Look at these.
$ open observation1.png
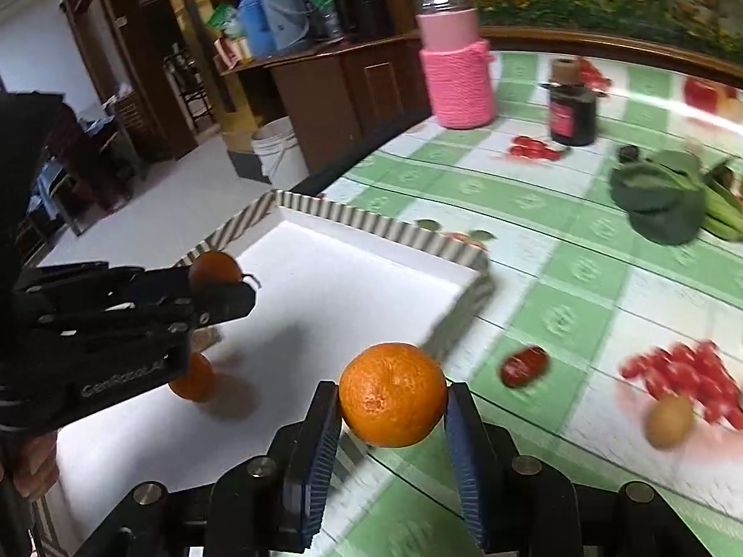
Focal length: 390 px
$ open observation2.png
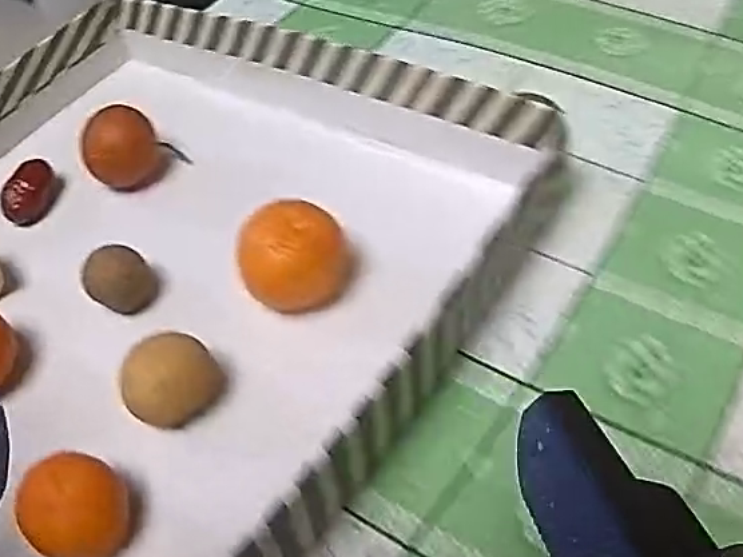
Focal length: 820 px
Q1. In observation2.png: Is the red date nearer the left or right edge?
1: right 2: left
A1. 2

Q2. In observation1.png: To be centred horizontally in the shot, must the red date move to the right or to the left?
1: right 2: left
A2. 2

